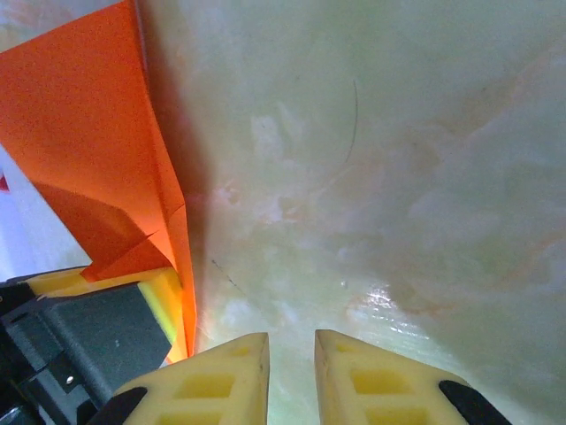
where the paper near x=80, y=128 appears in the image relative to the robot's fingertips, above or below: Above.
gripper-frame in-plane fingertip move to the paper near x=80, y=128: Left: 3.9 inches, then up: 1.6 inches.
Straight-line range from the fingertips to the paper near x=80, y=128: 5.6 inches.
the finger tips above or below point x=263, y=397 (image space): Above.
